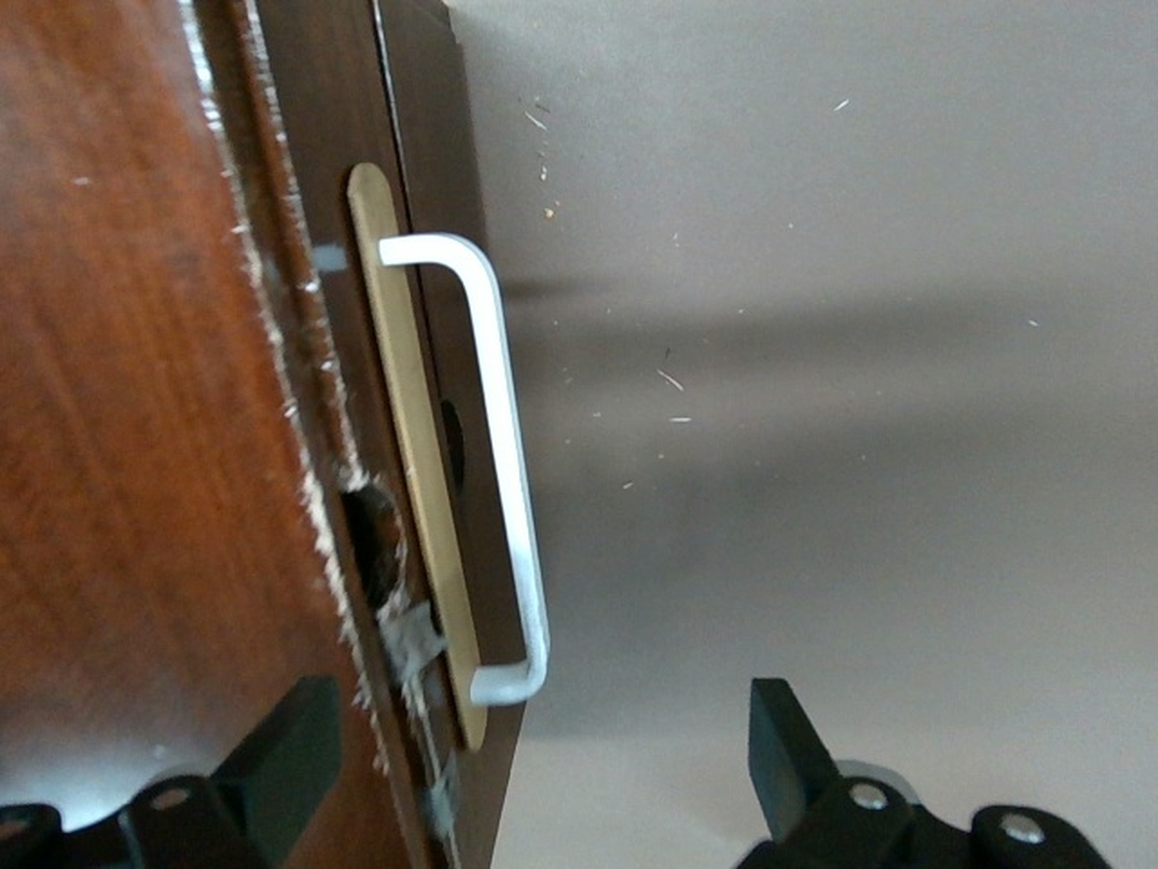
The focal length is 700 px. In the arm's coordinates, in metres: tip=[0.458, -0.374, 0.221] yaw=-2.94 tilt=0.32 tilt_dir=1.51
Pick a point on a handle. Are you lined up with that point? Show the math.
Handle: pixel (507, 473)
Where the gripper would land: (600, 391)
Gap right in the image ≈ -0.019 m
Gap up in the image ≈ 0.026 m (measured parallel to the ground, though from here the point appears below the landing spot)
Image right, in the arm's axes = (cos(yaw), sin(yaw)) = (cos(-2.94), sin(-2.94)) = (-0.980, -0.200)
Image up, in the arm's axes = (-sin(yaw), cos(yaw)) = (0.200, -0.980)
Move = gap right × image right + gap up × image up = -0.019 × (-0.980, -0.200) + 0.026 × (0.200, -0.980) = (0.024, -0.022) m
Target = tip + move = (0.458, -0.374) + (0.024, -0.022) = (0.482, -0.396) m
Length of the move = √(0.024² + (-0.022)²) = 0.033 m
Lined up (within 0.02 m)? 0.033 ≥ 0.02, so no
